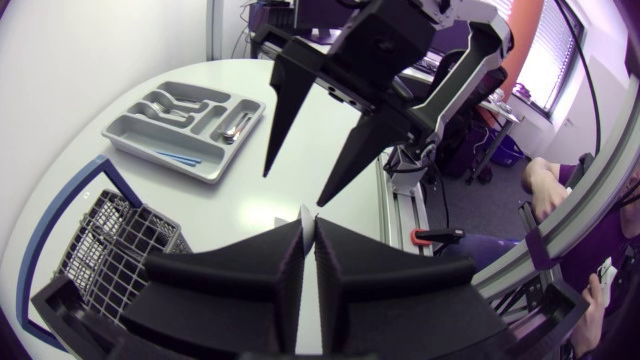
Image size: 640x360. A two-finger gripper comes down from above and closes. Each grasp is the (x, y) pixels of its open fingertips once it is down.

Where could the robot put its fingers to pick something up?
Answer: [[263, 146], [284, 174]]

